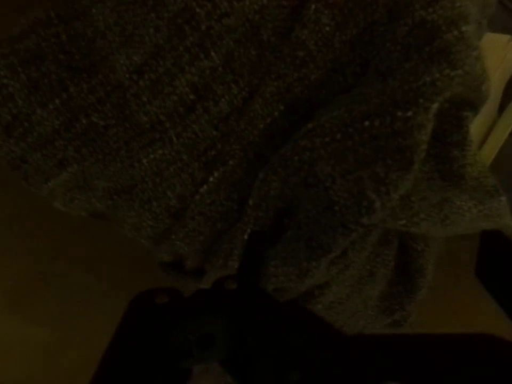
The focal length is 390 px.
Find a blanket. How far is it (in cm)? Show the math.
Position in the image: (213, 118)
Opposite edges: (14, 166), (484, 166)
Span in pixels = 484 - 14 = 470 px
Real span: about 25.6 cm
Distance = focal length * real span / span in pixels = 390 * 25.6 / 470 = 21.2 cm
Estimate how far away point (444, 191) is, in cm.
21.0
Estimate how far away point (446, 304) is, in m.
0.51
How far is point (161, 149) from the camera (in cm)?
20.9
